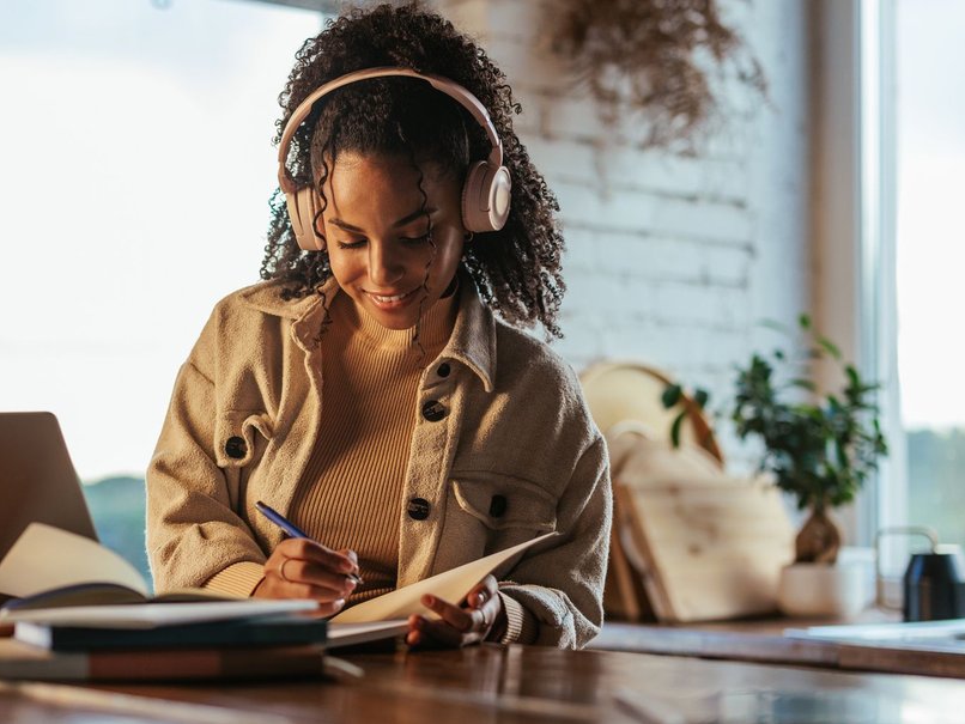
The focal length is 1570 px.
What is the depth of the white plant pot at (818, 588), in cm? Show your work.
Opposite edges: (778, 591), (870, 591)
Actual size ≈ 17.2 cm
Size in pixels = 870 - 778 = 92 px
Distance = focal length * actual size / size in pixels = 1570 * 17.2 / 92 = 293.5 cm
